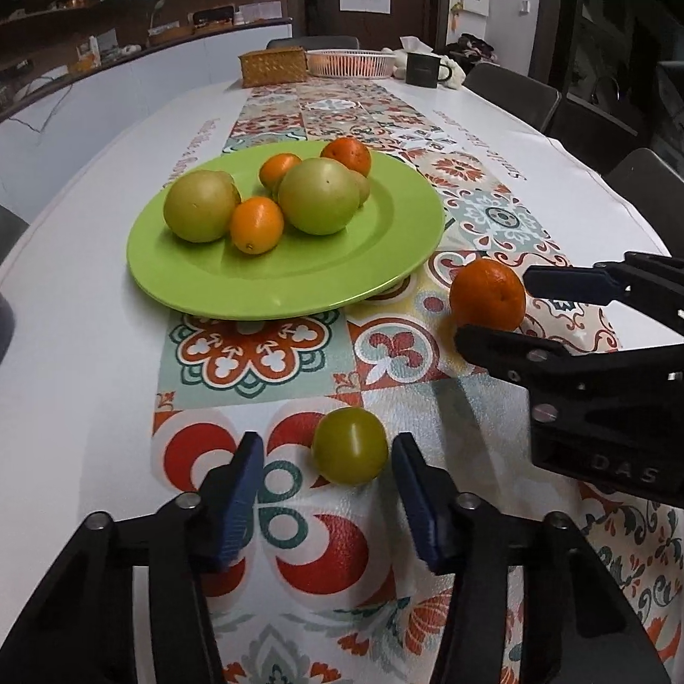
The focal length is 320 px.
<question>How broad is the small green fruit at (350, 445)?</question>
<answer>2.8 cm</answer>
